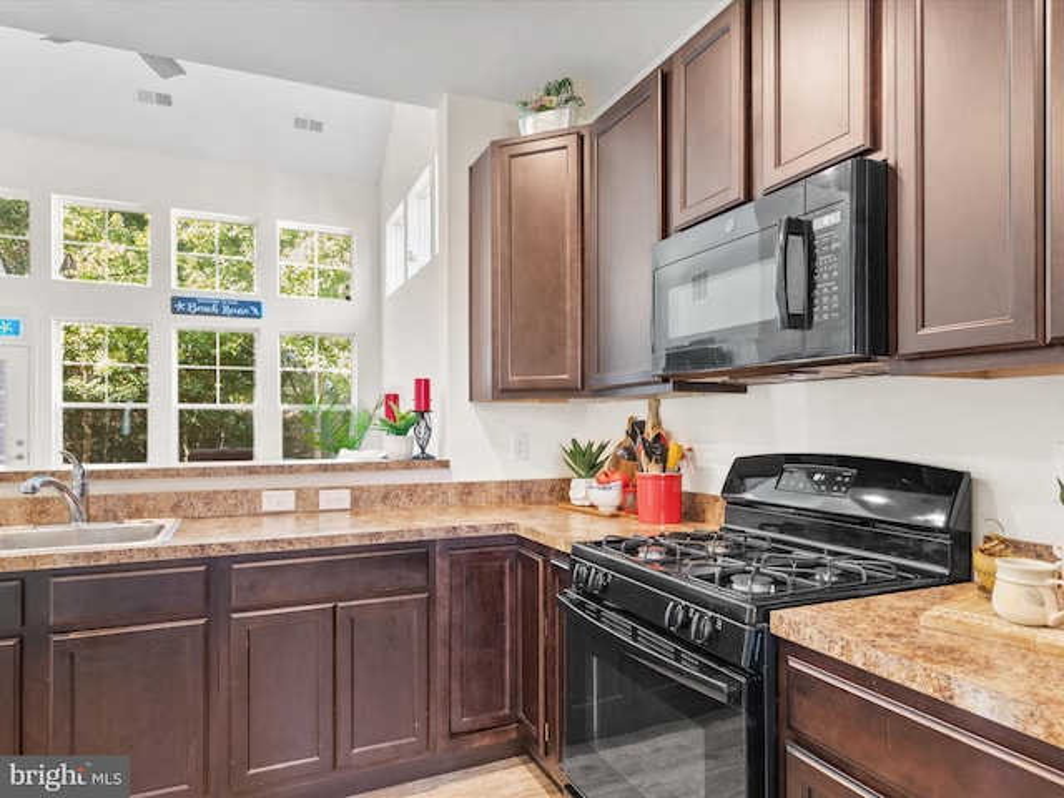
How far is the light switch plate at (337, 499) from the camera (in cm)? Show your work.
Edge pixels: (318, 500), (351, 499)
Actual span ≈ 13.2 cm
Apparent span = √((351 - 318)² + (500 - 499)²) = 33 px
Focal length ≈ 680 px
Depth = focal length × actual span / apparent span = 680 × 13.2 / 33 = 272.0 cm
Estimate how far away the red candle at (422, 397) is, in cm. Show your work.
Edge pixels: (422, 377), (422, 413)
Actual span ≈ 15.3 cm
Apparent span = 413 - 377 = 36 px
Depth = focal length × actual span / apparent span = 680 × 15.3 / 36 = 289.0 cm
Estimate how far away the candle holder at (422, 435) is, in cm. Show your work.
Edge pixels: (423, 411), (423, 460)
Actual span ≈ 21.1 cm
Apparent span = 460 - 411 = 49 px
Depth = focal length × actual span / apparent span = 680 × 21.1 / 49 = 292.8 cm
